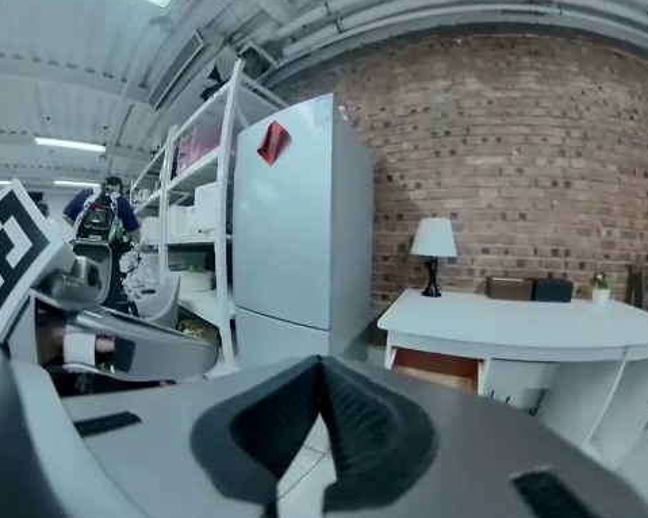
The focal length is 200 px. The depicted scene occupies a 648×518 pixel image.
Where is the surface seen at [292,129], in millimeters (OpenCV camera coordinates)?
(-117, -489, 684)

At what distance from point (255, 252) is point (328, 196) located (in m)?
0.39

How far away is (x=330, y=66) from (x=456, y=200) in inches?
56.18

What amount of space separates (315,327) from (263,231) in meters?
0.42

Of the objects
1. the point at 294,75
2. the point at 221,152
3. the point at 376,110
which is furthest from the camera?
the point at 294,75

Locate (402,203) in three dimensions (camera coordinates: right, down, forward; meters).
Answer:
(0.445, -0.314, 1.091)

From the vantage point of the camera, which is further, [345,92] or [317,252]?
[345,92]

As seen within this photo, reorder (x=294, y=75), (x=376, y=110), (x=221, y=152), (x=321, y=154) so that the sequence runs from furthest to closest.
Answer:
(x=294, y=75), (x=376, y=110), (x=221, y=152), (x=321, y=154)

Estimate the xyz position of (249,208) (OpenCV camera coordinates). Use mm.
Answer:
(-314, -210, 817)

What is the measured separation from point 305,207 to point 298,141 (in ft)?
0.84

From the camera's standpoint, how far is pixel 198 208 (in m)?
1.01

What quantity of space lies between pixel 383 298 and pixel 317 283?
25.40 inches

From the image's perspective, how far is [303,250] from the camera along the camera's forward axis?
0.69 metres

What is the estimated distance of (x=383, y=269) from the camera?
45.96 inches

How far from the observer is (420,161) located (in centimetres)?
102.1

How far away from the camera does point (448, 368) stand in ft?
1.96

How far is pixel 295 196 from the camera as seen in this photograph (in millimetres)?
693

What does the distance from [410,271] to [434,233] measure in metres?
0.32

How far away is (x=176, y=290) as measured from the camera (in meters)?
0.96

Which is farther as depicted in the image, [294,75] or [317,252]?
[294,75]

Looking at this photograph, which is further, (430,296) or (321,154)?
(430,296)

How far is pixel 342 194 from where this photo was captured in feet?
2.34

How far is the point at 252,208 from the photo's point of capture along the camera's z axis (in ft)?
2.65
